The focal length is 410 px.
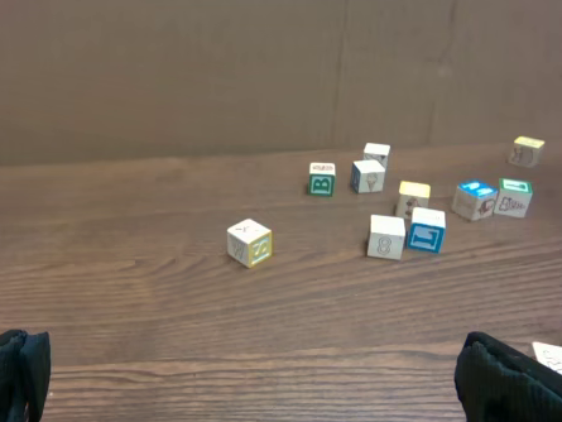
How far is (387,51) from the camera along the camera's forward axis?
22.38 inches

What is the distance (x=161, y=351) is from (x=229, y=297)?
0.075 metres

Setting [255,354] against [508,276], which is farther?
[508,276]

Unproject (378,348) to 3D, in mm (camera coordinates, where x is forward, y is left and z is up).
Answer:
(306, -70, -99)

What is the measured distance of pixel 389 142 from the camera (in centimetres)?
63.9

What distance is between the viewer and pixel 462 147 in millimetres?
638

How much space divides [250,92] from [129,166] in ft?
0.667

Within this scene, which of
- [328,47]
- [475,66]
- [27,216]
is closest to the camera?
[27,216]

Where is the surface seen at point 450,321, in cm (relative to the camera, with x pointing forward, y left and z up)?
(33.1, -12.9, -8.5)

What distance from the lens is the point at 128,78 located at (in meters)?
0.548

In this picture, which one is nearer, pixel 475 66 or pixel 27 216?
pixel 27 216

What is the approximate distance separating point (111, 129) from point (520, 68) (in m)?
0.588

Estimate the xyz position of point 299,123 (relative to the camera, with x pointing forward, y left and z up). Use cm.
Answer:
(60.8, -2.6, 12.9)

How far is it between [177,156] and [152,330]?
13.81 inches

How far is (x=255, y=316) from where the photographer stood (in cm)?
32.9

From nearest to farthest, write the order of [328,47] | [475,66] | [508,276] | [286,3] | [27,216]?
[508,276]
[27,216]
[286,3]
[328,47]
[475,66]

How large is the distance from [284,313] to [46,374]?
24.9cm

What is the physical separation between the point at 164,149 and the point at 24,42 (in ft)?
0.763

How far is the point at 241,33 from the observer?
534 mm

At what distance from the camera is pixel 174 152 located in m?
0.609

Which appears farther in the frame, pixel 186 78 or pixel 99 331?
pixel 186 78

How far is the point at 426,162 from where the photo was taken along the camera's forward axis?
0.593 metres

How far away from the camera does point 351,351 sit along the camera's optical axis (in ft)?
0.990
